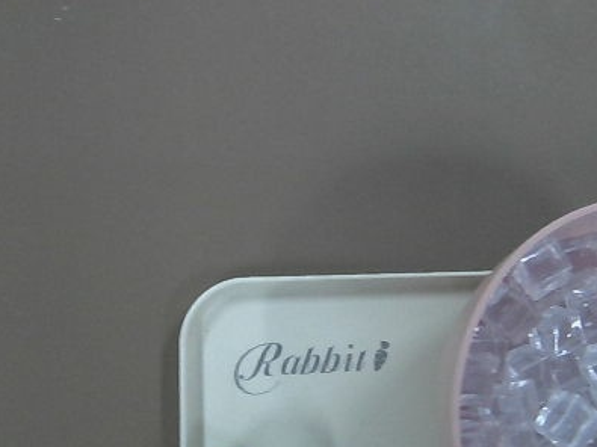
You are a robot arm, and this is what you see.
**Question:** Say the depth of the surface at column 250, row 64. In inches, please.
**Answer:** 16.2 inches.

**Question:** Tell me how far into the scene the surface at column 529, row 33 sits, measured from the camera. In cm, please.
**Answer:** 45.1 centimeters.

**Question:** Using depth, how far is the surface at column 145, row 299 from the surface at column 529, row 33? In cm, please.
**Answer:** 28.7 centimeters.

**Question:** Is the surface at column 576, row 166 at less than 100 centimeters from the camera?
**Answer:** Yes.

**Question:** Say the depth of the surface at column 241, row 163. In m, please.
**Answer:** 0.401 meters.

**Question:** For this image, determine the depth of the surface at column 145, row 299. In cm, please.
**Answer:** 37.7 centimeters.

